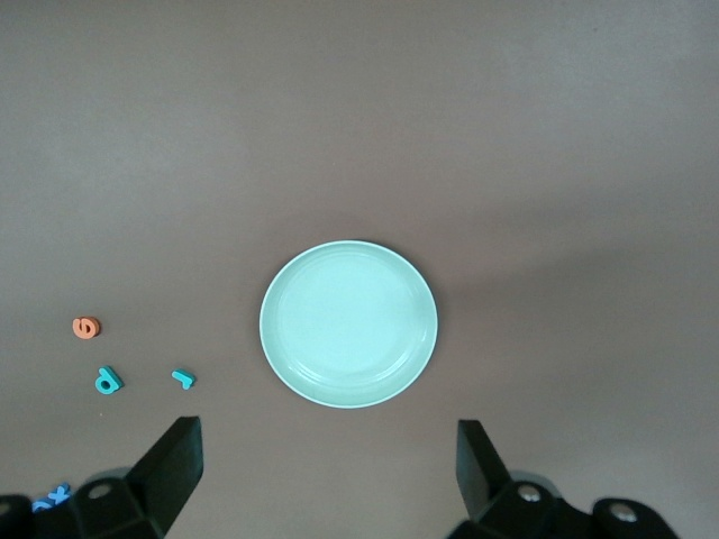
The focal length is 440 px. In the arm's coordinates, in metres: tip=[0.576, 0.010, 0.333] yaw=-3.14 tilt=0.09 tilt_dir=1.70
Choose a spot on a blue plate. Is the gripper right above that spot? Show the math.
Blue plate: at (348, 317)
Where the gripper would land: (346, 262)
Offset right in the picture ~ 0.002 m
Offset up in the picture ~ -0.065 m
Picture right, in the arm's axes = (cos(yaw), sin(yaw)) = (cos(-3.14), sin(-3.14)) = (-1.000, -0.002)
Picture up, in the arm's axes = (-sin(yaw), cos(yaw)) = (0.002, -1.000)
Move = offset right * picture right + offset up * picture up = 0.002 * (-1.000, -0.002) + (-0.065) * (0.002, -1.000) = (-0.002, 0.065) m
Goal = tip + move = (0.576, 0.010) + (-0.002, 0.065) = (0.574, 0.075) m
Distance to move = sqrt((-0.002)**2 + 0.065**2) = 0.065 m
Lined up (within 0.02 m)? 0.065 >= 0.02, so no
